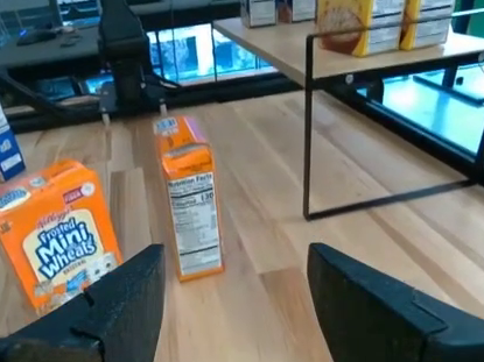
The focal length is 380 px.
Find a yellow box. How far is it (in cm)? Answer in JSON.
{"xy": [437, 1], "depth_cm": 33.7}
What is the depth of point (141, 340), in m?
0.08
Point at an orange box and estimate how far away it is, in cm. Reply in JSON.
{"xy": [43, 214], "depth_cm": 24.8}
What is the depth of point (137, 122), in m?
0.69
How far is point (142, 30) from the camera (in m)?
0.65
